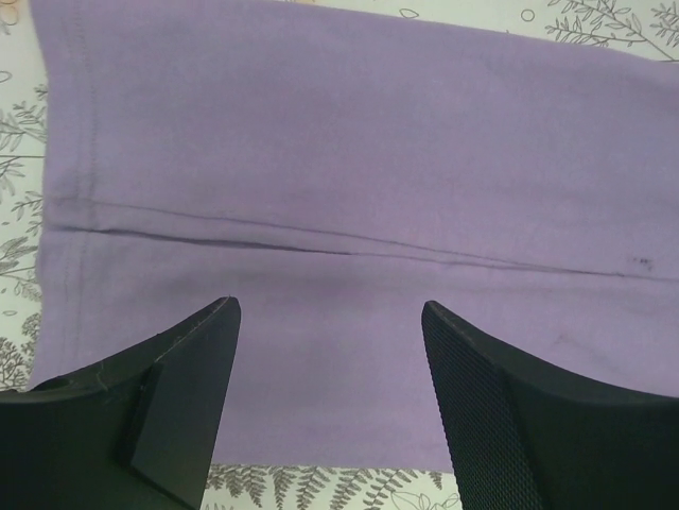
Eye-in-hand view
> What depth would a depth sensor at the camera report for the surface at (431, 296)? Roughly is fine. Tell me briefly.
Somewhere near 22 cm.
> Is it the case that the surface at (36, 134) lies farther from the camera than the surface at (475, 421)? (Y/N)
Y
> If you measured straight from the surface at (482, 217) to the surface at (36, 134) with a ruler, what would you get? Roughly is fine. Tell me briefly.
Just about 22 cm.
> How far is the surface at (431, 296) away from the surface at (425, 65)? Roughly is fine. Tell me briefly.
approx 12 cm
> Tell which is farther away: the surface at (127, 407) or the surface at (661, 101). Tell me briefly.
Probably the surface at (661, 101).
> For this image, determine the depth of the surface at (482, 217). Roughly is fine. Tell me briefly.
Depth: 21 cm.
